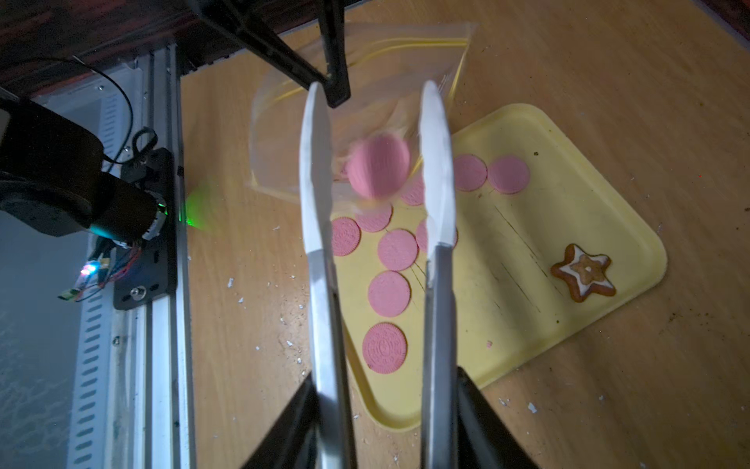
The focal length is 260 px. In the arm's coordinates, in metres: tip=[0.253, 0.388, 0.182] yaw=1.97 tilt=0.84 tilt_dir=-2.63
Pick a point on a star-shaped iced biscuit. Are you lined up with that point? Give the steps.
Star-shaped iced biscuit: pixel (583, 272)
Spot straight below the gripper: (402, 358)
Error right in the image ≈ 0.167 m
Error up in the image ≈ 0.069 m
Image right, in the arm's axes = (cos(yaw), sin(yaw)) = (cos(1.97), sin(1.97)) = (-0.389, 0.921)
Image up, in the arm's axes = (-sin(yaw), cos(yaw)) = (-0.921, -0.389)
Move = error right × image right + error up × image up = 0.167 × (-0.389, 0.921) + 0.069 × (-0.921, -0.389) = (-0.129, 0.127) m
Target = tip + move = (0.253, 0.388) + (-0.129, 0.127) = (0.124, 0.515) m
Distance to move = √((-0.129)² + 0.127²) = 0.181 m
Lined up (within 0.02 m)? 0.181 ≥ 0.02, so no
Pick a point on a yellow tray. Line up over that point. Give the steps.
Yellow tray: pixel (588, 195)
Spot straight below the gripper: (402, 358)
Error right in the image ≈ 0.196 m
Error up in the image ≈ 0.146 m
Image right, in the arm's axes = (cos(yaw), sin(yaw)) = (cos(1.97), sin(1.97)) = (-0.389, 0.921)
Image up, in the arm's axes = (-sin(yaw), cos(yaw)) = (-0.921, -0.389)
Move = error right × image right + error up × image up = 0.196 × (-0.389, 0.921) + 0.146 × (-0.921, -0.389) = (-0.211, 0.124) m
Target = tip + move = (0.253, 0.388) + (-0.211, 0.124) = (0.042, 0.512) m
Distance to move = √((-0.211)² + 0.124²) = 0.245 m
Lined up before the move (within 0.02 m)? 0.245 ≥ 0.02, so no
